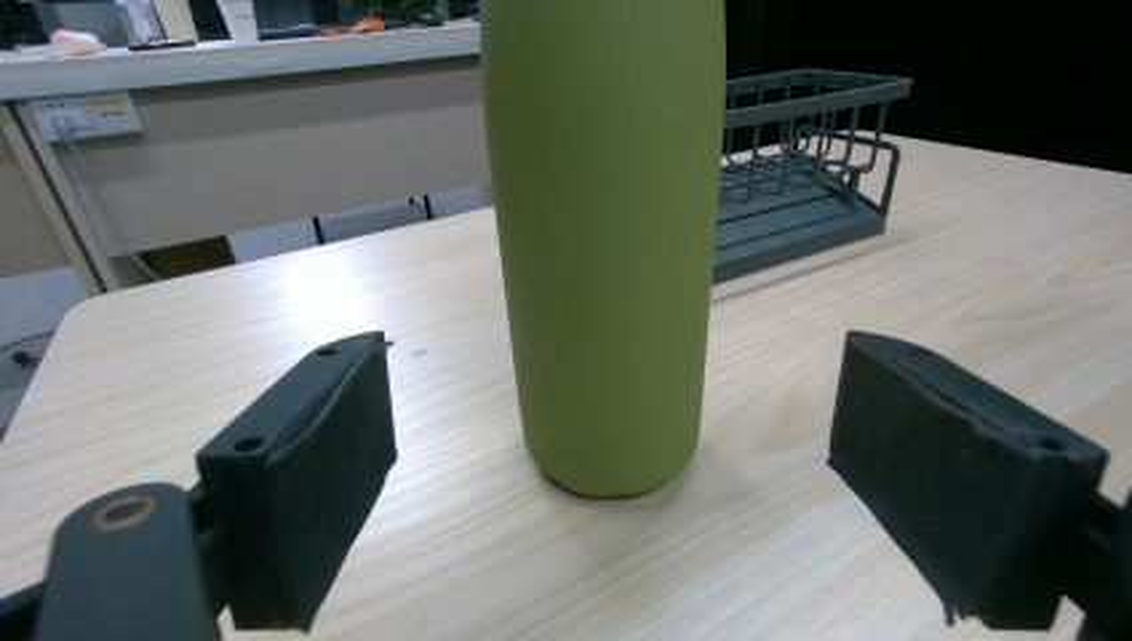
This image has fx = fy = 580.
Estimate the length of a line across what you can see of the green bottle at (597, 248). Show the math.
Actual span ~ 6.6 cm
Edges: (500, 248), (711, 248)
Apparent span = 711 - 500 = 211 px
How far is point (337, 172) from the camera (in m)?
1.488
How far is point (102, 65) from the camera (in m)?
1.173
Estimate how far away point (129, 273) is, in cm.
142.1
